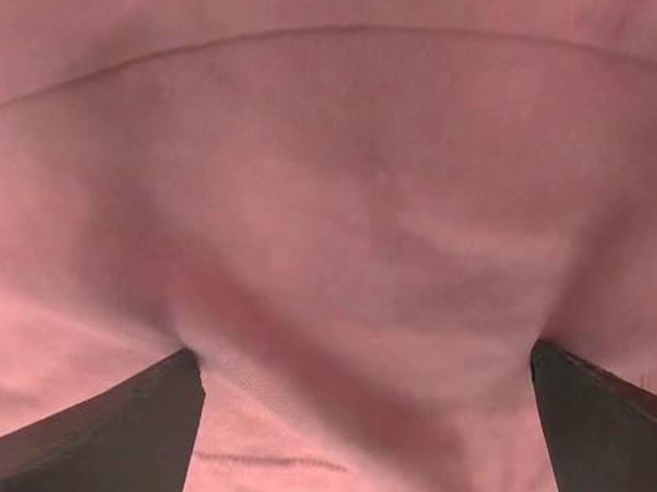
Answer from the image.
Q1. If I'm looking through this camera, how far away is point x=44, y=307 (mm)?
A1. ~138 mm

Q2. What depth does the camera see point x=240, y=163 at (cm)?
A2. ~12.1 cm

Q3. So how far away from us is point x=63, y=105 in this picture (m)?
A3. ~0.118 m

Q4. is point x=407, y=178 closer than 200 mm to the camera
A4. yes

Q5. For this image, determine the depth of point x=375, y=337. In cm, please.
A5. ~13.8 cm

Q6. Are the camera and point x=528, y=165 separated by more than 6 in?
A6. no

